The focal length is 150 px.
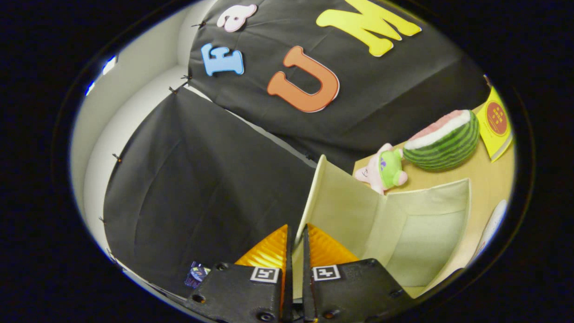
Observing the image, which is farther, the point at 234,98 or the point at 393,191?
the point at 234,98

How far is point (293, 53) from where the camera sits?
1.599ft

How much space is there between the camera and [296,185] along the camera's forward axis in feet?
3.07

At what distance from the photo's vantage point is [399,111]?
18.23 inches

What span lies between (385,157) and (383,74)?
37.3 centimetres

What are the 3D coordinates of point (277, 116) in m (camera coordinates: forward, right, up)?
(0.853, -0.057, 0.305)

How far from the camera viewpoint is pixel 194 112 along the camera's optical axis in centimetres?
87.2

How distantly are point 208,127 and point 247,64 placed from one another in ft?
1.72

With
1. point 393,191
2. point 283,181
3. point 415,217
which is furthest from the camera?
point 283,181

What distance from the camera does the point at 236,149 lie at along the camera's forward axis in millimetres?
899

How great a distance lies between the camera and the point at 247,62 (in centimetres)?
61.6

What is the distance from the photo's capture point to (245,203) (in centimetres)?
84.4

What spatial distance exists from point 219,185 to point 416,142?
962mm

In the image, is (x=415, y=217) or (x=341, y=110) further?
(x=341, y=110)

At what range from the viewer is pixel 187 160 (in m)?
0.80

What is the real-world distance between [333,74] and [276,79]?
29.1 cm

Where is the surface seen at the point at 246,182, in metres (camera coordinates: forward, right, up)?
(0.873, -0.247, -0.141)
